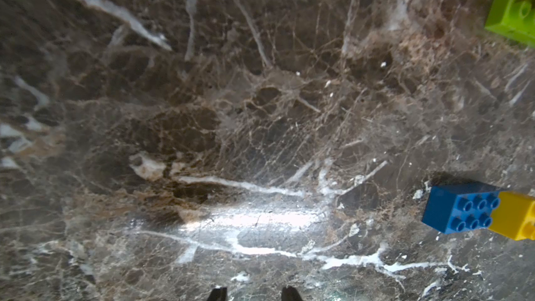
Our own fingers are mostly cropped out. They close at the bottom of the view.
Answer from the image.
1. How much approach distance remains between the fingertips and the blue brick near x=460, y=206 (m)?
0.072 metres
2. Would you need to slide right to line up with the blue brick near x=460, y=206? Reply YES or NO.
YES
